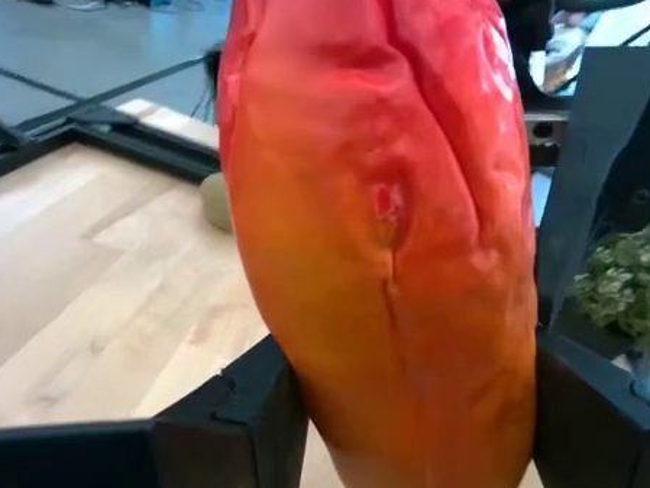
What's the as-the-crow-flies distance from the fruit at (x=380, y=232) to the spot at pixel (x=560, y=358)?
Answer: 4.1 centimeters
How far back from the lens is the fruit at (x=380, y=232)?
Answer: 6.8 centimeters
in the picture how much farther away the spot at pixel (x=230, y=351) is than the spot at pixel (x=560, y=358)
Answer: 31.7 centimeters
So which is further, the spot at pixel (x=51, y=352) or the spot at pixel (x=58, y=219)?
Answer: the spot at pixel (x=58, y=219)
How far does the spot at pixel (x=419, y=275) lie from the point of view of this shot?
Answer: 6.8 centimeters
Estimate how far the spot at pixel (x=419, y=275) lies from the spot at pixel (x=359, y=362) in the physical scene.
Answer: 1.7 centimeters
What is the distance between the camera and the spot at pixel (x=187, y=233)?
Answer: 50.8 centimeters
